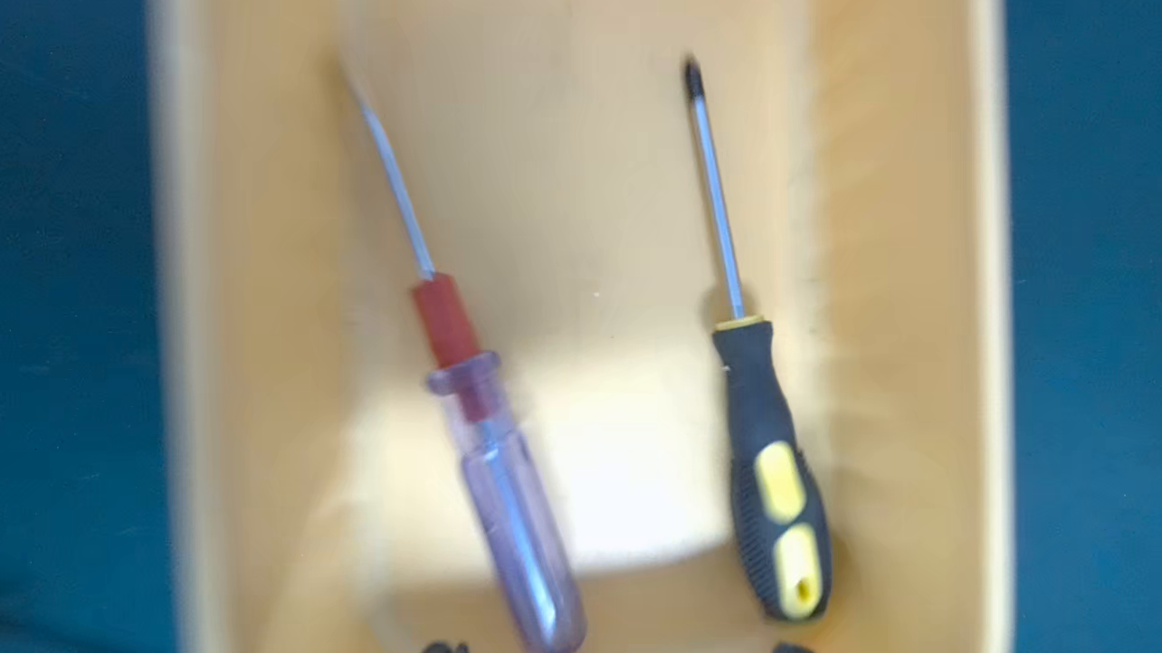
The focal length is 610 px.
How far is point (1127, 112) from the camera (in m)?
0.21
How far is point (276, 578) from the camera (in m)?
0.13
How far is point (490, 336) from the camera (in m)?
0.17
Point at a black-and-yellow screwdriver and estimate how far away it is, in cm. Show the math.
Position in the image: (782, 543)
Endpoints: (690, 58), (799, 620)
Span in pixels = sqrt((799 - 690)^2 + (620 - 58)^2) = 572 px
Real span ≈ 15.9 cm
Distance = focal length * real span / span in pixels = 610 * 15.9 / 572 = 17.0 cm
